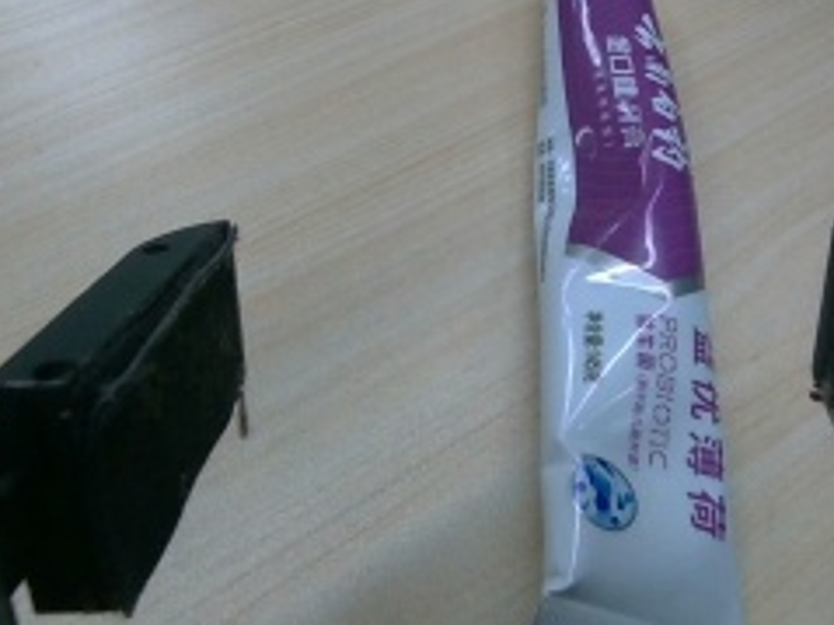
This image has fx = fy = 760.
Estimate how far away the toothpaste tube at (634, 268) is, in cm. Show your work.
Actual size: about 3.4 cm
Endpoints: (539, 268), (703, 268)
Size in pixels = 703 - 539 = 164 px
Distance = focal length * actual size / size in pixels = 760 * 3.4 / 164 = 15.8 cm
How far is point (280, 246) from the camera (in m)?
0.18
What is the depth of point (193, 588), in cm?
13.6
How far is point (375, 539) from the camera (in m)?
0.14
